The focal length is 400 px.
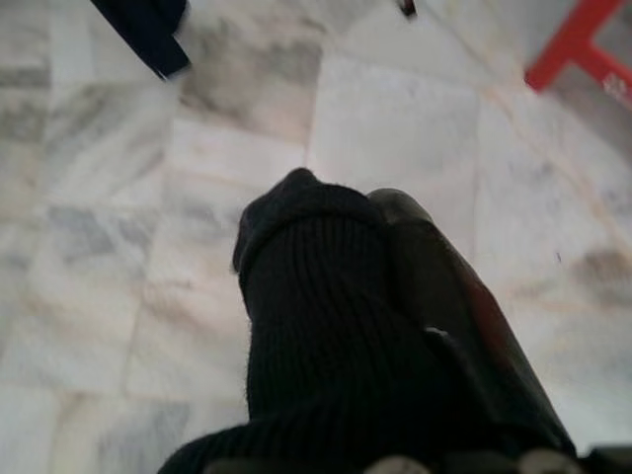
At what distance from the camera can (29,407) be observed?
2.421ft

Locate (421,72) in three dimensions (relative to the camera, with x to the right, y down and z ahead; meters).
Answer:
(0.214, -0.325, 0.808)

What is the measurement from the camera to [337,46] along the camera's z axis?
85.2 cm

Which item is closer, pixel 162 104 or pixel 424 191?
pixel 424 191

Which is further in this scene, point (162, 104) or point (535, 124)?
point (162, 104)

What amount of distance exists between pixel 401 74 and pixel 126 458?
0.896 meters

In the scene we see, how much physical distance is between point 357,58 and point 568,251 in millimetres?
556

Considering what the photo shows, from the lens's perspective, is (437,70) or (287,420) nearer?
(287,420)

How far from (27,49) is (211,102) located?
0.561 metres

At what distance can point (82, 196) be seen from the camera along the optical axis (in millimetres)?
850

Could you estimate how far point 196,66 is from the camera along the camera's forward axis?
0.901 metres

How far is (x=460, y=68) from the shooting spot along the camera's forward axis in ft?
2.625

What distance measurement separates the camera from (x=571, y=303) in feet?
2.168

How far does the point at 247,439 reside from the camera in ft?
0.197

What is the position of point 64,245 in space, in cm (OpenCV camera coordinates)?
(-52.9, 3.1, 81.8)

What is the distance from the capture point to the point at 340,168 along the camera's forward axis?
0.775 metres

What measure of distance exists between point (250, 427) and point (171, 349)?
0.737 meters

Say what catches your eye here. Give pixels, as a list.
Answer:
- knitted cloth (327, 336)
